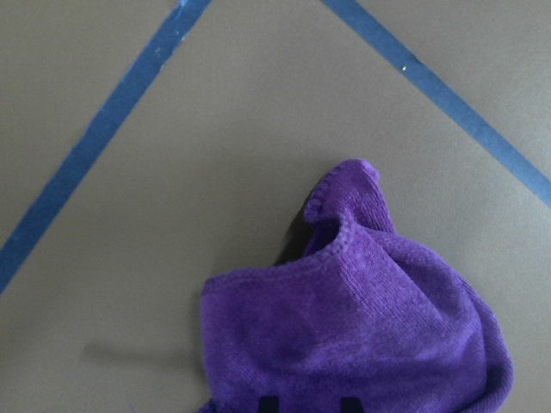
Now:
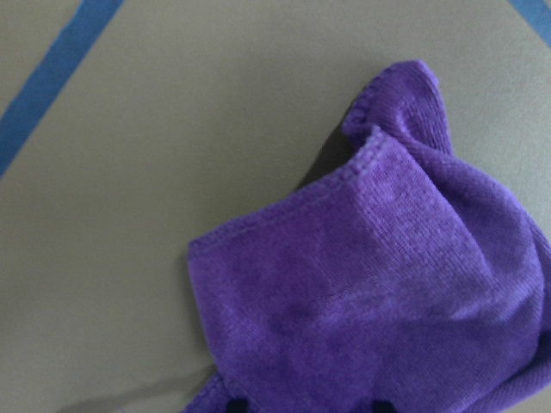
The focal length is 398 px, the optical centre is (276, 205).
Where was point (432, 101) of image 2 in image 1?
[374, 195]
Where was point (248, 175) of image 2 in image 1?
[226, 254]
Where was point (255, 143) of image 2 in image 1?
[231, 228]
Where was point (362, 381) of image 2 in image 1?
out of view
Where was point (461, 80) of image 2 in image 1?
[402, 169]
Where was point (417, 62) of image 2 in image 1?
[360, 162]
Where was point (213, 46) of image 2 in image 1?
[194, 154]
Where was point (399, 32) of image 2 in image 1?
[347, 134]
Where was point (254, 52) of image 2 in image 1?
[228, 156]
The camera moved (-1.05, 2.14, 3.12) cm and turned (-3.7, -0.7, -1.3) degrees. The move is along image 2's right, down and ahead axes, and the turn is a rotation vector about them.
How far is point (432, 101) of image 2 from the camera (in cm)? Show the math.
Same point in image 1: (374, 195)
Lens distortion: small
Corrected for the turn = (374, 195) rotated by (3.7, 0.7, 1.3) degrees = (380, 171)
Parallax in y = 171 - 101 = 70 px
Pixels from centre = 171 - 205 = -34 px
Depth = (focal length · move down - pixels from centre · move ahead) / parallax = (398 · 2.14 - (-34) · 3.12) / 70 = (851.72 - (-106.08)) / 70 = 957.8 / 70 = 13.7 cm
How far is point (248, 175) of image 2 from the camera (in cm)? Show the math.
Same point in image 1: (226, 254)
Lens distortion: small
Corrected for the turn = (226, 254) rotated by (3.7, 0.7, 1.3) degrees = (230, 227)
Parallax in y = 227 - 175 = 52 px
Pixels from centre = 227 - 205 = 22 px
Depth = (focal length · move down - pixels from centre · move ahead) / parallax = (398 · 2.14 - 22 · 3.12) / 52 = (851.72 - 68.64) / 52 = 783.08 / 52 = 15.1 cm
